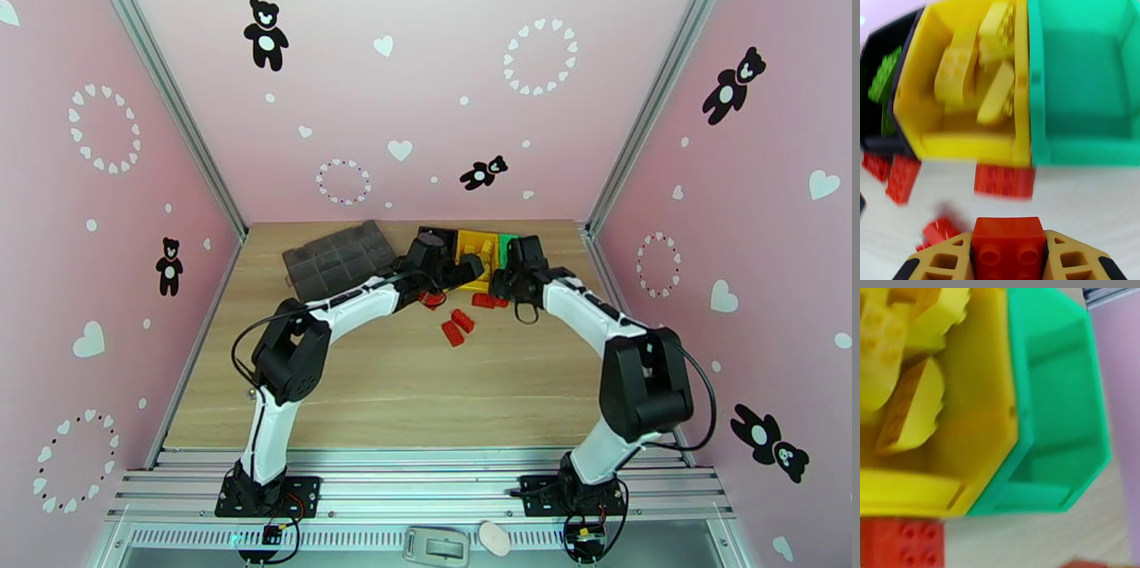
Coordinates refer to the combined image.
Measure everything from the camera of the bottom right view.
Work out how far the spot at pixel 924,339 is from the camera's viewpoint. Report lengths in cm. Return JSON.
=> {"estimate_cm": 23.2}
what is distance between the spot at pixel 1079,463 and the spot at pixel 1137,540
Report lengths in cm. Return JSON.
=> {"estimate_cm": 32.7}
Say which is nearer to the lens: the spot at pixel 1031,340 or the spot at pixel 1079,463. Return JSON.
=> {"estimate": "spot at pixel 1079,463"}
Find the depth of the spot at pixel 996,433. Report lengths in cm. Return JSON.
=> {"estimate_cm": 21.2}
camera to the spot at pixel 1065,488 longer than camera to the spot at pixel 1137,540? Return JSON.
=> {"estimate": false}
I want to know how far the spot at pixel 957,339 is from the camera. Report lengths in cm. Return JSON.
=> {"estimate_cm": 24.5}
